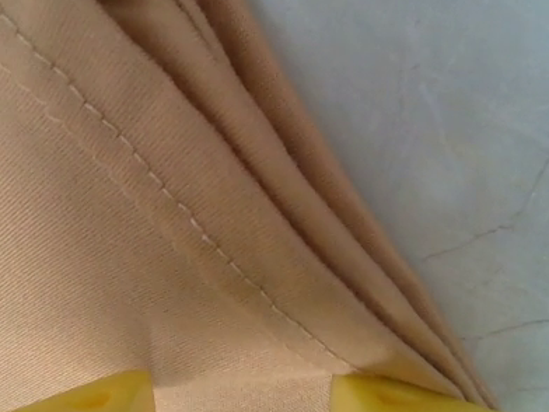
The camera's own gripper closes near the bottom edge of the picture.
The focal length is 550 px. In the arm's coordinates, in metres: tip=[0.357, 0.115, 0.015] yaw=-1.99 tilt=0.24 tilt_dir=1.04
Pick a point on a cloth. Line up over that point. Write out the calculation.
Cloth: pixel (67, 181)
Going straight down, the gripper lands at: (243, 398)
Gap right in the image: about -0.026 m
Gap up in the image: about 0.039 m
Image right, in the arm's axes = (cos(yaw), sin(yaw)) = (cos(-1.99), sin(-1.99)) = (-0.407, -0.913)
Image up, in the arm's axes = (-sin(yaw), cos(yaw)) = (0.913, -0.407)
Move = gap right * image right + gap up * image up = -0.026 * (-0.407, -0.913) + 0.039 * (0.913, -0.407) = (0.046, 0.008) m
New position = tip + move = (0.357, 0.115) + (0.046, 0.008) = (0.403, 0.123) m
Length of the move = sqrt(0.046^2 + 0.008^2) = 0.047 m
Lined up before the move (within 0.02 m)? 0.047 >= 0.02, so no
